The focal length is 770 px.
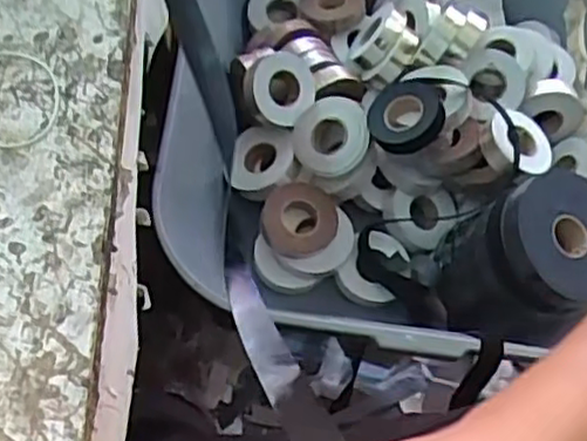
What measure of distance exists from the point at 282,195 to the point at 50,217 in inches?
17.35

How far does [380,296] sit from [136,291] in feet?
1.35

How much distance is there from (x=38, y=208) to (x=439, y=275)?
0.51 meters

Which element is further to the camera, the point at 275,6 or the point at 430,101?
the point at 275,6

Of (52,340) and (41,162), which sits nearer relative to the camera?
(52,340)

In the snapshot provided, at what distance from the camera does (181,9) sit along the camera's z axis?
61.3 cm

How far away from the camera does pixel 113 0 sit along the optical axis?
0.52 m

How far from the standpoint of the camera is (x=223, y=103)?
0.62m

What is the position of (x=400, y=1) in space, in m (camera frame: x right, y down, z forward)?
(0.140, -0.288, 1.007)

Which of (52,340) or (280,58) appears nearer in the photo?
(52,340)

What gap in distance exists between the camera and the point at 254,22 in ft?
3.34

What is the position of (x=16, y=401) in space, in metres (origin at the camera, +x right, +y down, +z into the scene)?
(-0.135, 0.088, 0.374)

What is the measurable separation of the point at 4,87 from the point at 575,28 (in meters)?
0.75

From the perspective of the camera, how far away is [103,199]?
43.7 centimetres

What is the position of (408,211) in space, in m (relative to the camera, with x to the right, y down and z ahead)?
(0.136, -0.010, 0.909)

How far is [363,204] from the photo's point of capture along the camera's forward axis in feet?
2.93

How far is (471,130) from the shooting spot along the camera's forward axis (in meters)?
0.89

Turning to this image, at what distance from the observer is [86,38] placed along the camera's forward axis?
0.50 m

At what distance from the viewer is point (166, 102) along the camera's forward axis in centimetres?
80.5

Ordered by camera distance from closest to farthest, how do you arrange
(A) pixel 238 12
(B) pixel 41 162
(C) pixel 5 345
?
(C) pixel 5 345
(B) pixel 41 162
(A) pixel 238 12

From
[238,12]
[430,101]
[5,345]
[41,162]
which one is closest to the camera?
[5,345]

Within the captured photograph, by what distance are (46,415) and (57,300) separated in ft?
0.20

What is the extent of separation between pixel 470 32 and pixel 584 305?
337 millimetres
